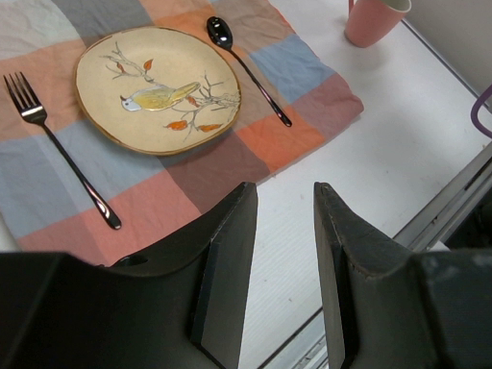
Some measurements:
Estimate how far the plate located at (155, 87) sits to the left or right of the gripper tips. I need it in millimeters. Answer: left 177
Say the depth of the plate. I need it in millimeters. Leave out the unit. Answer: 482
